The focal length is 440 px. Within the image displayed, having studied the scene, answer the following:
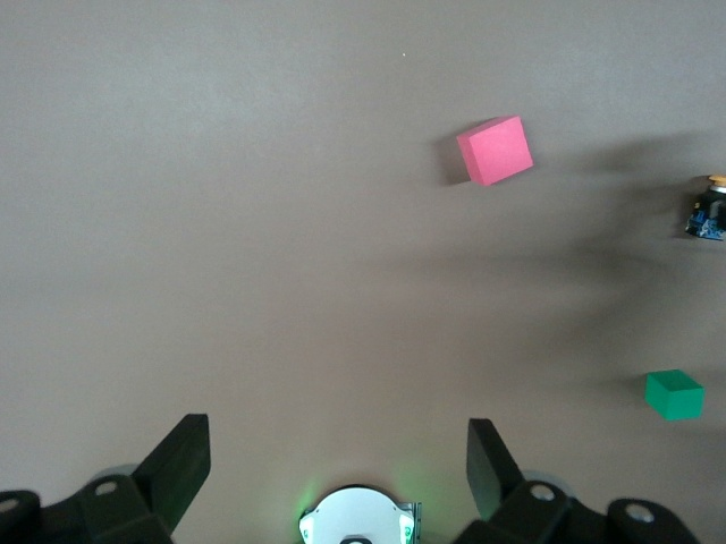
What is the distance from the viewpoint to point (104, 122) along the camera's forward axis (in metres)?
0.525

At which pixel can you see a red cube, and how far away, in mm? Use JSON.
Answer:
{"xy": [496, 151], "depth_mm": 489}

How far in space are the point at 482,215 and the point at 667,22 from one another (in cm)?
30.0

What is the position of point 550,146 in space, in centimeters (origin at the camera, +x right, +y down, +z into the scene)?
(23.1, -16.3, 54.8)

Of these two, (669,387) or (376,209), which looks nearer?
(376,209)

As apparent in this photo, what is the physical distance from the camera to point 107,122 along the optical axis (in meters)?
0.525

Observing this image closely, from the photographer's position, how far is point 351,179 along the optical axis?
0.554 metres

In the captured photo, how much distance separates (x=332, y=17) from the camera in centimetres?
49.5

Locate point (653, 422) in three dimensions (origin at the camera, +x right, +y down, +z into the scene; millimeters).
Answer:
(454, 229, 687)

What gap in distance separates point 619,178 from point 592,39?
172mm

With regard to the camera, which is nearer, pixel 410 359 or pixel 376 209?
pixel 376 209

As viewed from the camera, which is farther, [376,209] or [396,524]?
[396,524]

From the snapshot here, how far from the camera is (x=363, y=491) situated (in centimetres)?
70.0

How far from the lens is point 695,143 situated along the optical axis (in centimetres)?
55.2

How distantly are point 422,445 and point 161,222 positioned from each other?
50.2 cm

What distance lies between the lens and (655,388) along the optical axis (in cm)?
64.4

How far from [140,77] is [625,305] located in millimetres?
699

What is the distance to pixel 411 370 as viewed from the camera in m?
0.644
